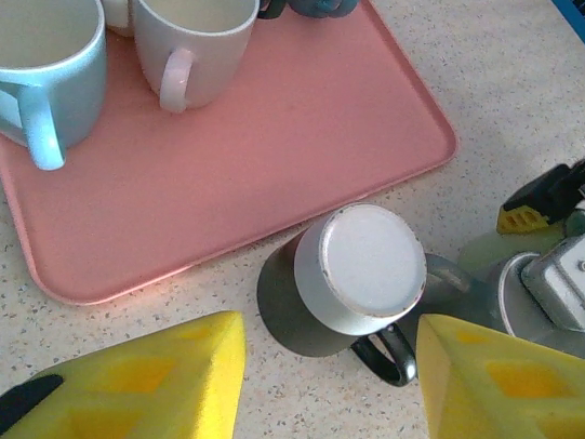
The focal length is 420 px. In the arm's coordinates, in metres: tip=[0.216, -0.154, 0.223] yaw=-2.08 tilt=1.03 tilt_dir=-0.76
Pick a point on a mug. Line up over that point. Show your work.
Mug: pixel (357, 274)
Spot straight below the gripper: (203, 385)
Offset right in the picture: about 0.062 m
Offset up in the picture: about 0.052 m
Picture right, in the arm's axes = (cos(yaw), sin(yaw)) = (cos(-2.08), sin(-2.08)) = (-0.487, -0.873)
Picture up, in the arm's axes = (-sin(yaw), cos(yaw)) = (0.873, -0.487)
Move = offset right * picture right + offset up * picture up = 0.062 * (-0.487, -0.873) + 0.052 * (0.873, -0.487) = (0.015, -0.079) m
New position = tip + move = (0.216, -0.154) + (0.015, -0.079) = (0.231, -0.233) m
Distance to move = sqrt(0.015^2 + (-0.079)^2) = 0.080 m
Lined up before moving (within 0.02 m)? 0.080 >= 0.02, so no
